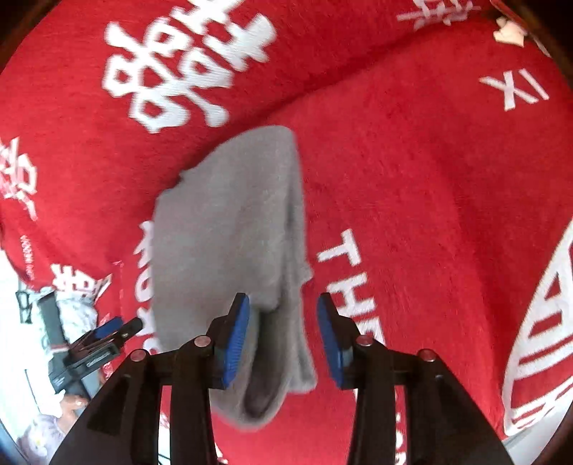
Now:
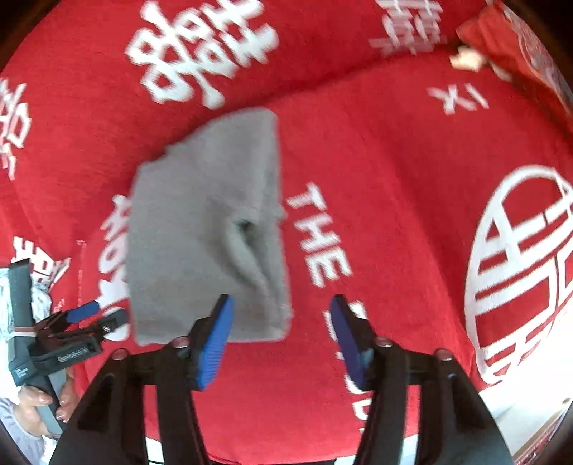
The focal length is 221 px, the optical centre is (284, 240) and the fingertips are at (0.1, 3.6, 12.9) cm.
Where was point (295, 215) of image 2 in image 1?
[325, 275]
